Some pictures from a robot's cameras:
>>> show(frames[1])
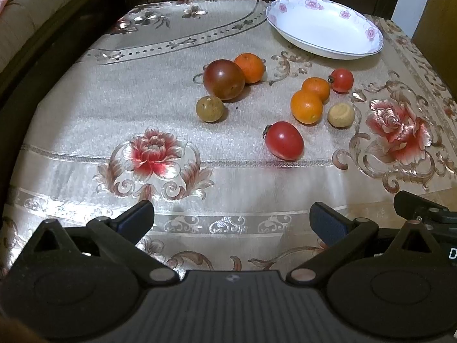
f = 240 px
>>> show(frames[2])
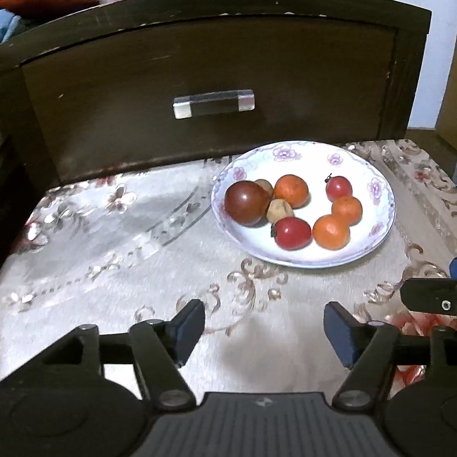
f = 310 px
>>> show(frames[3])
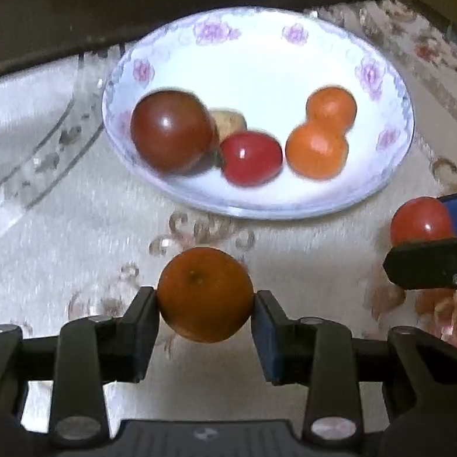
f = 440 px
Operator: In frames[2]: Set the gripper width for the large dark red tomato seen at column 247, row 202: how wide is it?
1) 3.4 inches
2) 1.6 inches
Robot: 2) 1.6 inches
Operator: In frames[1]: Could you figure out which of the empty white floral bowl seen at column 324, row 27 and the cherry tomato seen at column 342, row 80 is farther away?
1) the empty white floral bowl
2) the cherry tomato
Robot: 1) the empty white floral bowl
